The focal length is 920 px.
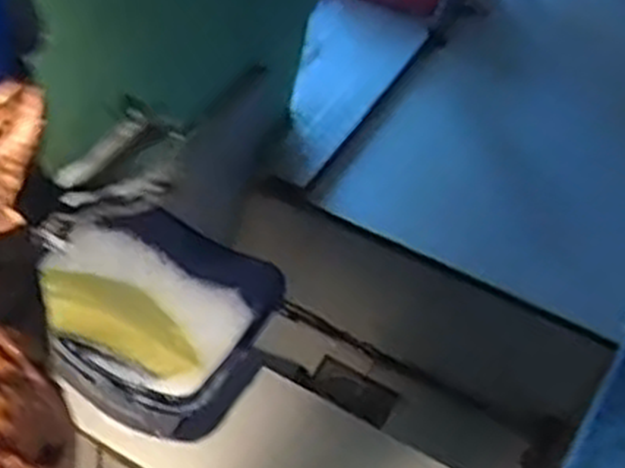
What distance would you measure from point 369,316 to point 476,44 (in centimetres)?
51.8

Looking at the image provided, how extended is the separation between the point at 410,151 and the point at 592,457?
2.154 feet

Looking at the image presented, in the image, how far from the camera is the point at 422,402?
4.137 ft

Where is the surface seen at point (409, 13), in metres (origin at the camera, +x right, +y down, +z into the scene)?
(0.144, -0.342, 1.492)

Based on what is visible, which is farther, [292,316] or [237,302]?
[292,316]

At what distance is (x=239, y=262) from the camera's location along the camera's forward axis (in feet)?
2.43

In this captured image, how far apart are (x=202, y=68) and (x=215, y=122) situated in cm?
7.2

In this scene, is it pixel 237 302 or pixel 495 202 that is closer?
pixel 237 302

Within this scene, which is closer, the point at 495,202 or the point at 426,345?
the point at 426,345

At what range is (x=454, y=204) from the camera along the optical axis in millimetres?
1541

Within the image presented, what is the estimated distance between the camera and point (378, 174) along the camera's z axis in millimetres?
1559

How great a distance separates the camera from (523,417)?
123.2 cm

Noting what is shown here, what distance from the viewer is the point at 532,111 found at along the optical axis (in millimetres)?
1542

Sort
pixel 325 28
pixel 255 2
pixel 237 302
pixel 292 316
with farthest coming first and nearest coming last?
pixel 325 28 → pixel 292 316 → pixel 255 2 → pixel 237 302

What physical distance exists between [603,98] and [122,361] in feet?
3.81

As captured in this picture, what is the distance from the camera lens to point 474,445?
125.2 cm

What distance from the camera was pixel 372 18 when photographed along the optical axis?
4.835 feet

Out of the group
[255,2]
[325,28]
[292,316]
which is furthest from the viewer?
[325,28]

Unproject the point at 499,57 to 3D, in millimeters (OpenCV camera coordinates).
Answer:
(288, -278, 1540)

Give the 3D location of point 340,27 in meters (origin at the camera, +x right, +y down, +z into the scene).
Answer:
(0.039, -0.319, 1.460)

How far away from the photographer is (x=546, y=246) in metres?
1.50

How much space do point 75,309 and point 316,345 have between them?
66.9cm

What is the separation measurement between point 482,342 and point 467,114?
46.9 cm
